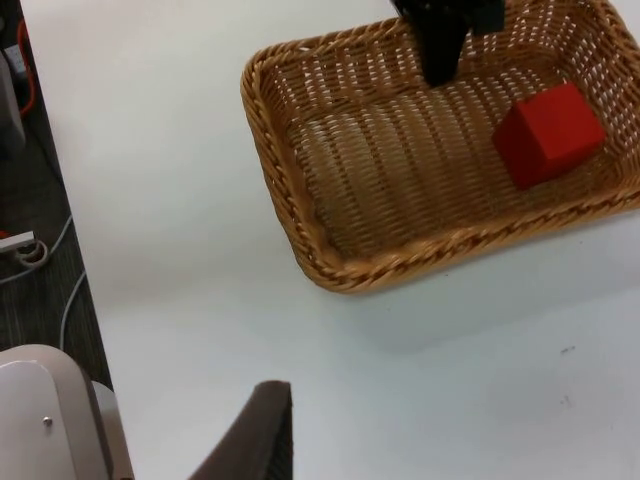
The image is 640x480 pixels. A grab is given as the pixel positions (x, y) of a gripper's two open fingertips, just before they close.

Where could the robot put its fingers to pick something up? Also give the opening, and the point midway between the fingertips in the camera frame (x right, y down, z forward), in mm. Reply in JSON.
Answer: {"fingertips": [[492, 117], [585, 178]], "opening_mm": 85, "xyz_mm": [169, -85, 474]}

